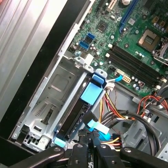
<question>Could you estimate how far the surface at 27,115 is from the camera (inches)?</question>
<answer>7.2</answer>
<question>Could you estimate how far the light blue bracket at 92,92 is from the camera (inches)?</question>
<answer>7.6</answer>
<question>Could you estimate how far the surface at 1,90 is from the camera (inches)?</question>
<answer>13.5</answer>
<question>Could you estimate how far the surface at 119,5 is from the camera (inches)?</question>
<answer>12.7</answer>
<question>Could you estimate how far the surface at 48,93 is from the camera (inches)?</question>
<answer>13.7</answer>
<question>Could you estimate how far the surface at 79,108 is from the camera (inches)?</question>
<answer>7.9</answer>
